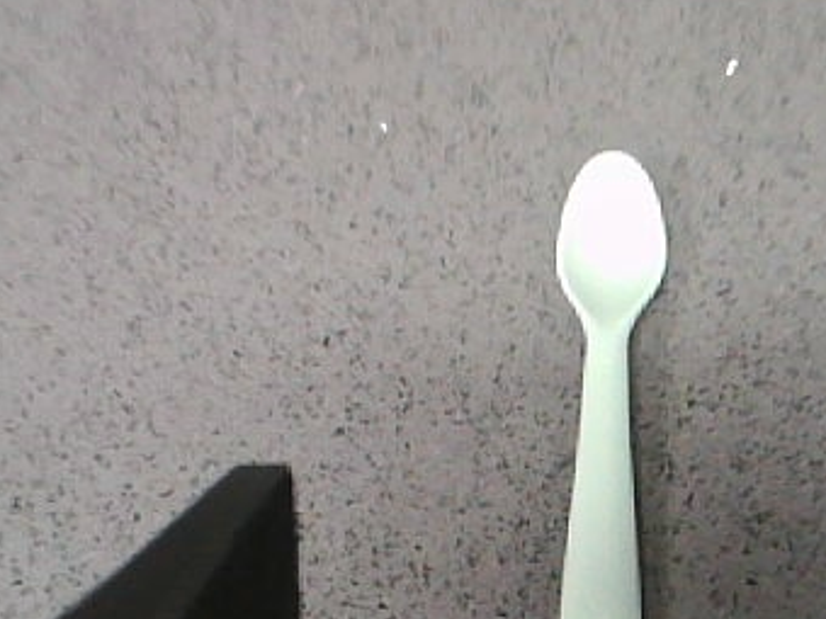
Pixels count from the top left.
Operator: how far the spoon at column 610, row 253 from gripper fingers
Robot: 24.3 centimetres.
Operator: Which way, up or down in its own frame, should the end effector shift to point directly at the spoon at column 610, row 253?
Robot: Down.
